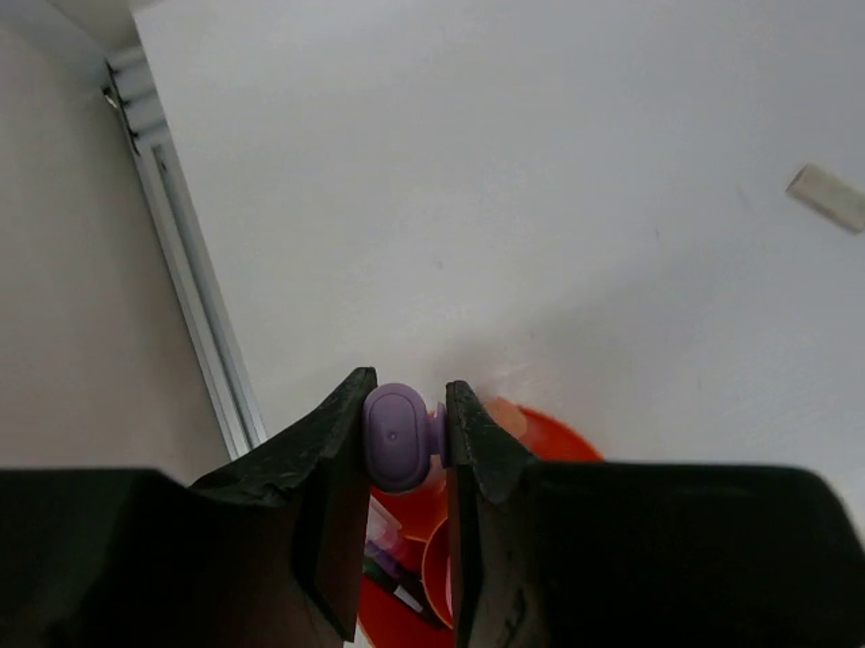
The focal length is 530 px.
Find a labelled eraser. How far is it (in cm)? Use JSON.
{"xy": [815, 188], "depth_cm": 35.5}
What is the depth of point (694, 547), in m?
0.031
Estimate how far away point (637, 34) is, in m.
0.384
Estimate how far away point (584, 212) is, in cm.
37.3
